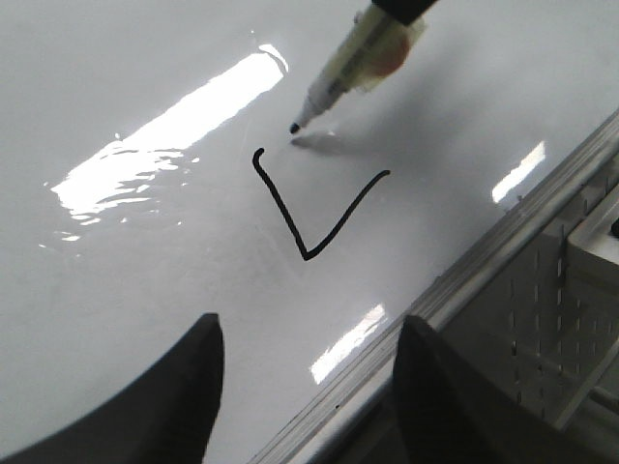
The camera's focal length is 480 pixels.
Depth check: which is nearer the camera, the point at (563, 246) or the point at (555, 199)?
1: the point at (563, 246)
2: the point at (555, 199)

2

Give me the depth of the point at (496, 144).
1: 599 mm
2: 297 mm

2

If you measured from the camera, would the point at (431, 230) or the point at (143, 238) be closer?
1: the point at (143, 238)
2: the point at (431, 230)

1

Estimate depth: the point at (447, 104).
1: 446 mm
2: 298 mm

2

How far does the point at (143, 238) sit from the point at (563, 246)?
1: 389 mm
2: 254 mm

1

